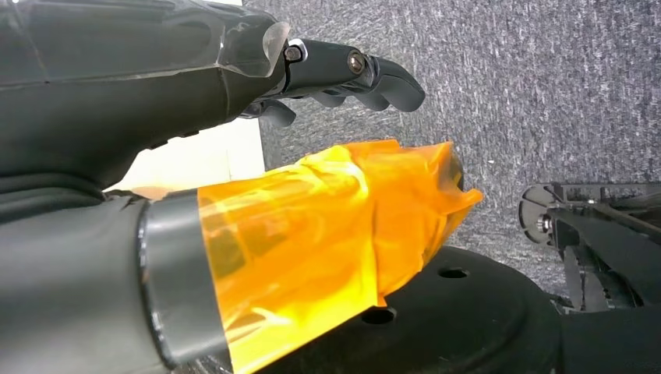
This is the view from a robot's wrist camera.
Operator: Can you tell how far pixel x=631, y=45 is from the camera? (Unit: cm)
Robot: 40 centimeters
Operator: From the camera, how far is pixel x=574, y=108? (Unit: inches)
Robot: 18 inches
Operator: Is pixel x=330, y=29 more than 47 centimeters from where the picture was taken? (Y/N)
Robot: Y
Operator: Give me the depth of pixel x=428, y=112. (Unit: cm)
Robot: 62 centimeters
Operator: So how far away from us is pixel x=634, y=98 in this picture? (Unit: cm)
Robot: 41 centimeters
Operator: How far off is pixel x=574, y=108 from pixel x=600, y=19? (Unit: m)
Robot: 0.11 meters
